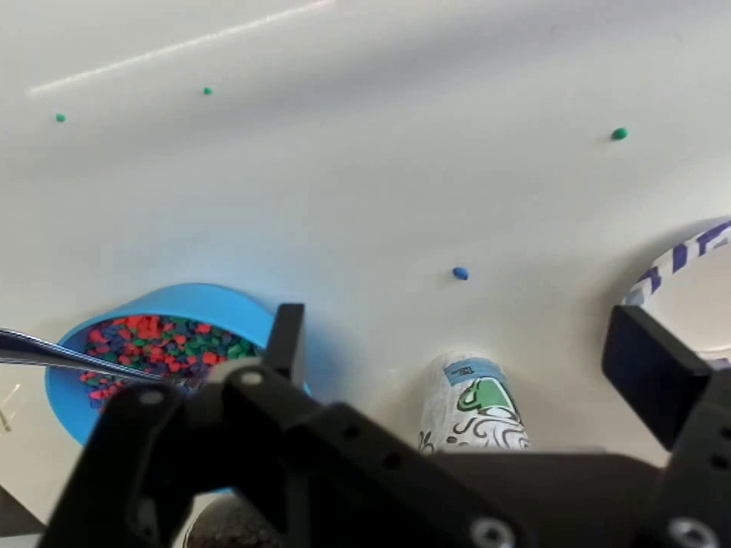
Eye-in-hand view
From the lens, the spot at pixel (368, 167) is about 0.33 meters away.
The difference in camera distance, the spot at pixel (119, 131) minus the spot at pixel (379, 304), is -0.07 meters.
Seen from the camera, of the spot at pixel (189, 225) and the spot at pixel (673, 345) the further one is the spot at pixel (189, 225).
